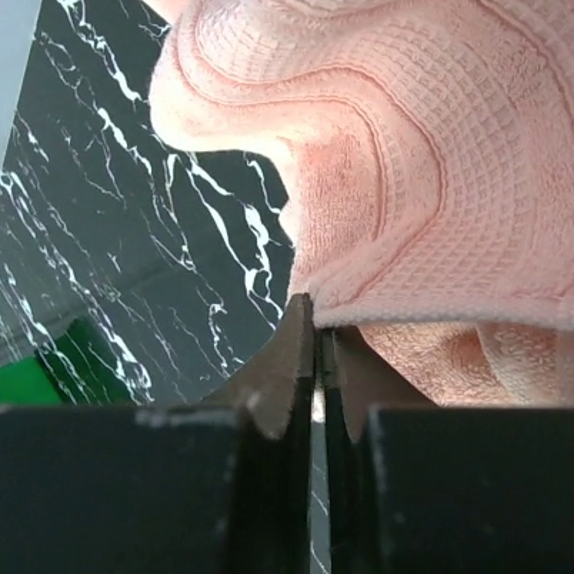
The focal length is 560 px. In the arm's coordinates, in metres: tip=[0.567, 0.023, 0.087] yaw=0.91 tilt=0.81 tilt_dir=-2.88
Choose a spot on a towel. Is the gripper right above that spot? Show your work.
Towel: pixel (506, 92)
Going straight down, the gripper lands at: (452, 225)
Gap right in the image ~ 0.031 m
Gap up in the image ~ 0.056 m
Image right, in the arm's axes = (cos(yaw), sin(yaw)) = (cos(0.91), sin(0.91)) = (0.614, 0.790)
Image up, in the arm's axes = (-sin(yaw), cos(yaw)) = (-0.790, 0.614)
Move = gap right * image right + gap up * image up = 0.031 * (0.614, 0.790) + 0.056 * (-0.790, 0.614) = (-0.025, 0.059) m
Target = tip + move = (0.567, 0.023) + (-0.025, 0.059) = (0.542, 0.082) m
Length of the move = sqrt((-0.025)**2 + 0.059**2) = 0.064 m
Lined up (within 0.02 m)? 0.064 >= 0.02, so no
